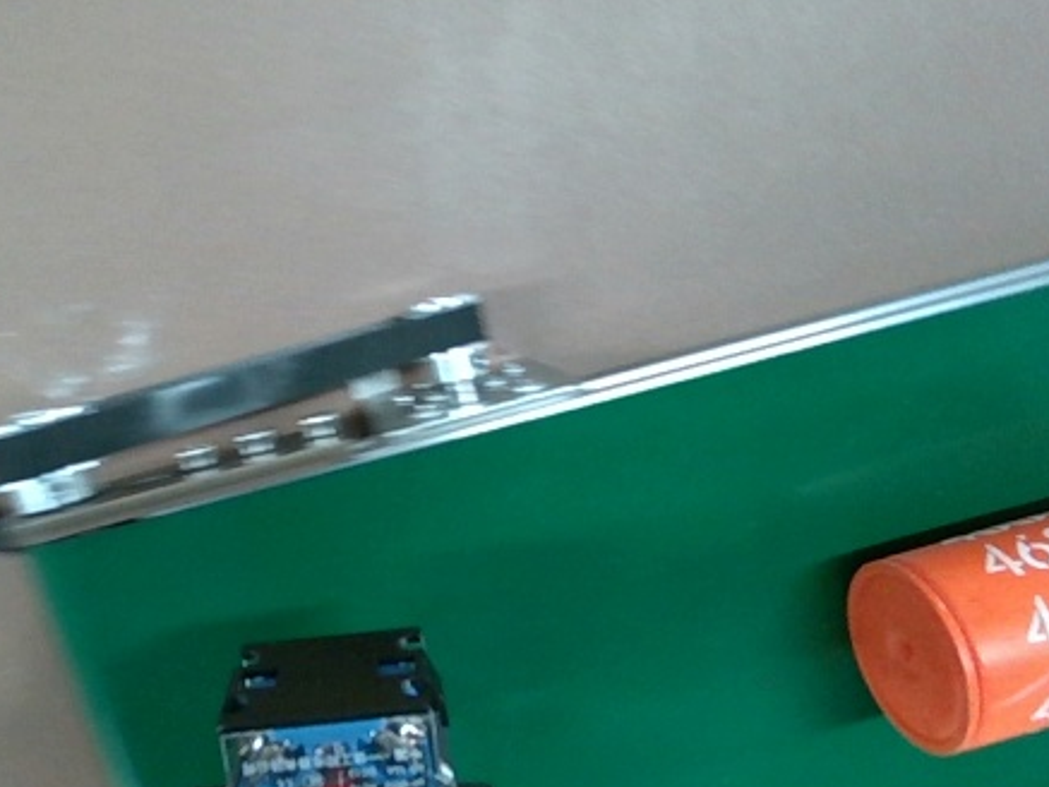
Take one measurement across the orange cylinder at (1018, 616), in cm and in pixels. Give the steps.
True size ≈ 4.5 cm
Edge pixels: (994, 526), (1048, 725)
Size in the image = √((1048 - 994)² + (725 - 526)²) = 206 px
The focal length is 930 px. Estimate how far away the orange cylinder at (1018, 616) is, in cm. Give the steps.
Distance from the camera = focal length × true size / size in the image = 930 × 4.5 / 206 = 20.3 cm
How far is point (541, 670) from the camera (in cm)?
22.6
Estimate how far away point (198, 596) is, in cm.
21.4
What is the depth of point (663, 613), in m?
0.226
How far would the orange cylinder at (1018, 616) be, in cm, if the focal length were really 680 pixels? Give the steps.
Distance from the camera = focal length × true size / size in the image = 680 × 4.5 / 206 = 14.9 cm
